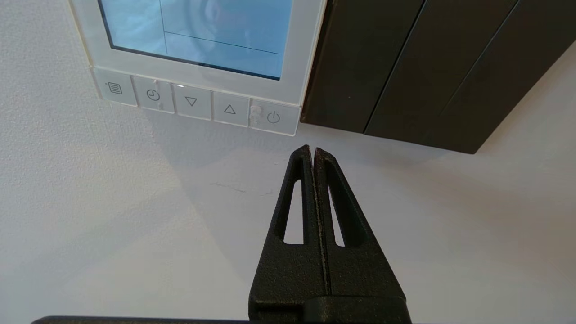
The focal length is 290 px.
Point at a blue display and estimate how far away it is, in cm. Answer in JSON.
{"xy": [218, 34], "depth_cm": 10.0}
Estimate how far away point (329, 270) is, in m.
0.078
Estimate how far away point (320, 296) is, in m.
0.069
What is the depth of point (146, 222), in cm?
21.2
